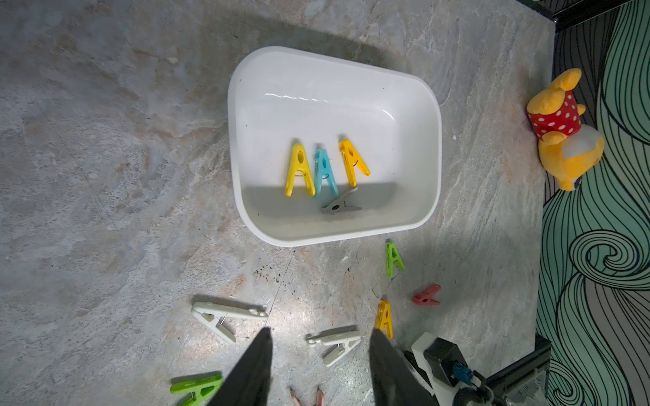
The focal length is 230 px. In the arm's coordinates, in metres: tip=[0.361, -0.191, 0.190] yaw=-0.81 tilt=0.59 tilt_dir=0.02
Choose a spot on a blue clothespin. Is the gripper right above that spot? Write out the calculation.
Blue clothespin: pixel (323, 170)
Spot straight below the gripper: (254, 247)
Offset right in the image ≈ 0.082 m
Offset up in the image ≈ 0.085 m
Image right, in the arm's axes = (cos(yaw), sin(yaw)) = (cos(-0.81), sin(-0.81)) = (0.689, -0.724)
Image up, in the arm's axes = (-sin(yaw), cos(yaw)) = (0.724, 0.689)
Move = offset right × image right + offset up × image up = 0.082 × (0.689, -0.724) + 0.085 × (0.724, 0.689) = (0.118, -0.001) m
Goal = tip + move = (0.361, -0.191) + (0.118, -0.001) = (0.479, -0.192) m
Length of the move = √(0.118² + (-0.001)²) = 0.118 m
Lined up (within 0.02 m)? 0.118 ≥ 0.02, so no
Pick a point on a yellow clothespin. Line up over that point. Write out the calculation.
Yellow clothespin: pixel (353, 159)
Spot straight below the gripper: (254, 247)
Offset right in the image ≈ 0.123 m
Offset up in the image ≈ 0.098 m
Image right, in the arm's axes = (cos(yaw), sin(yaw)) = (cos(-0.81), sin(-0.81)) = (0.689, -0.724)
Image up, in the arm's axes = (-sin(yaw), cos(yaw)) = (0.724, 0.689)
Move = offset right × image right + offset up × image up = 0.123 × (0.689, -0.724) + 0.098 × (0.724, 0.689) = (0.156, -0.022) m
Goal = tip + move = (0.361, -0.191) + (0.156, -0.022) = (0.517, -0.213) m
Length of the move = √(0.156² + (-0.022)²) = 0.158 m
Lined up before the move (within 0.02 m)? 0.158 ≥ 0.02, so no
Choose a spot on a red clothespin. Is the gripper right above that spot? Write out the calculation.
Red clothespin: pixel (423, 299)
Spot straight below the gripper: (254, 247)
Offset right in the image ≈ 0.264 m
Offset up in the image ≈ -0.105 m
Image right, in the arm's axes = (cos(yaw), sin(yaw)) = (cos(-0.81), sin(-0.81)) = (0.689, -0.724)
Image up, in the arm's axes = (-sin(yaw), cos(yaw)) = (0.724, 0.689)
Move = offset right × image right + offset up × image up = 0.264 × (0.689, -0.724) + (-0.105) × (0.724, 0.689) = (0.106, -0.263) m
Goal = tip + move = (0.361, -0.191) + (0.106, -0.263) = (0.467, -0.454) m
Length of the move = √(0.106² + (-0.263)²) = 0.284 m
Lined up (within 0.02 m)? 0.284 ≥ 0.02, so no
